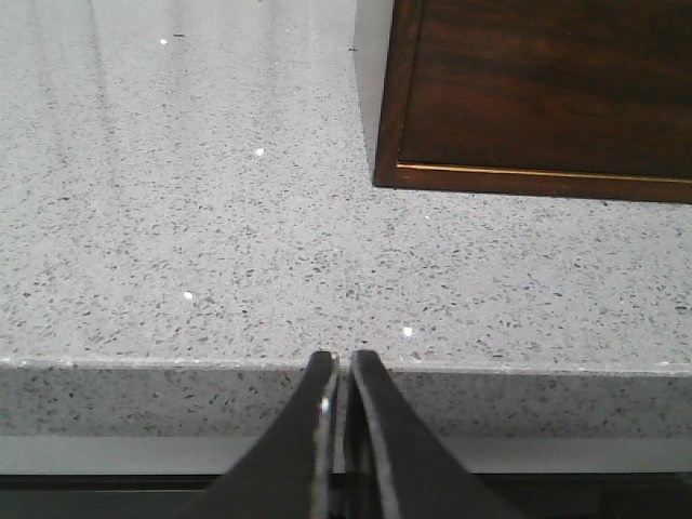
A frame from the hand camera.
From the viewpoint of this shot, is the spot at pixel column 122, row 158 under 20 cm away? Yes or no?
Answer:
No.
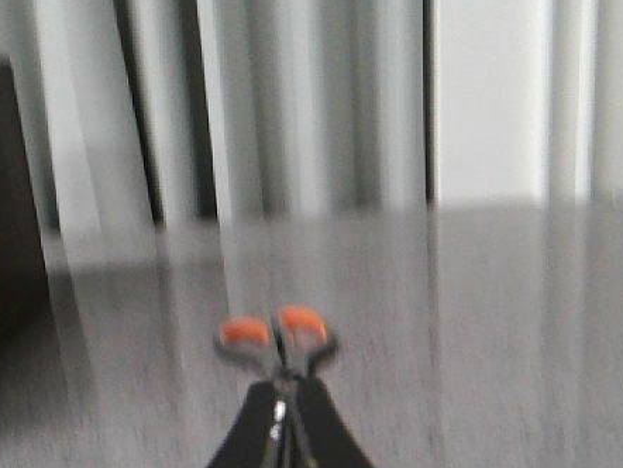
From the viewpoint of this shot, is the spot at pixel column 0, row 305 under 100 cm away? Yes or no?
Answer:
Yes.
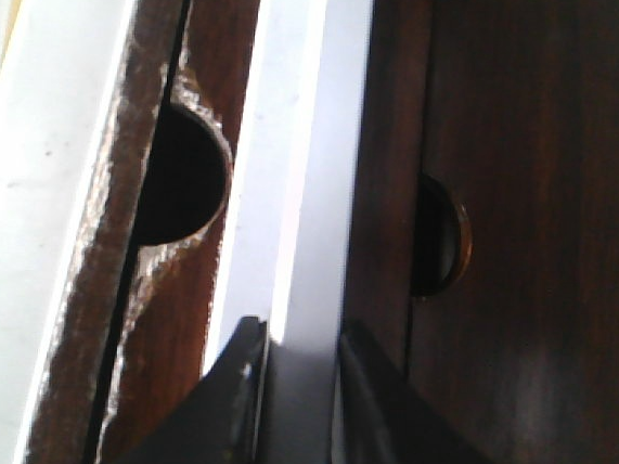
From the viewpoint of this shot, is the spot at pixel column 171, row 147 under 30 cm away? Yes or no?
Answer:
Yes.
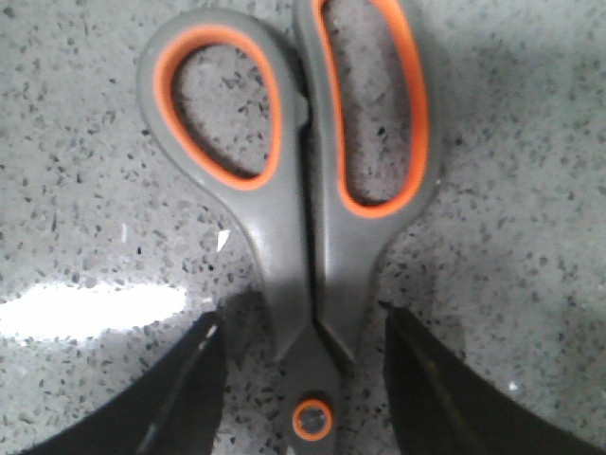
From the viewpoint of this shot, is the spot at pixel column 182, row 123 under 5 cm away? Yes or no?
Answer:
No.
